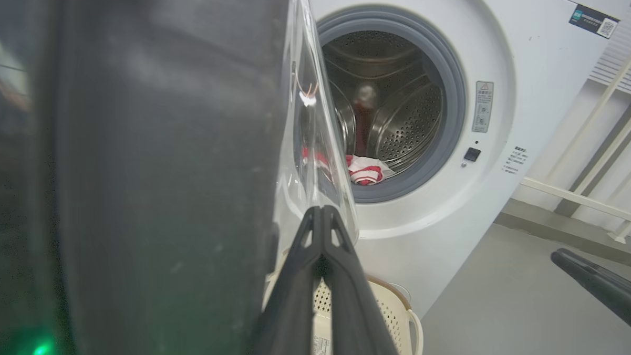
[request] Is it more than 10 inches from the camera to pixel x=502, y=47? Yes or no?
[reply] Yes.
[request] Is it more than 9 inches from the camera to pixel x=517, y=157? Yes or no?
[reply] Yes.
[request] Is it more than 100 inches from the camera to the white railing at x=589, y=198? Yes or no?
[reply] No.
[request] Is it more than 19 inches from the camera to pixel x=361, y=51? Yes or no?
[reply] Yes.
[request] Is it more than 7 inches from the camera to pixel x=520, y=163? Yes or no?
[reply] Yes.
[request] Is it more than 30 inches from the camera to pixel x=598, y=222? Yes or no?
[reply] Yes.
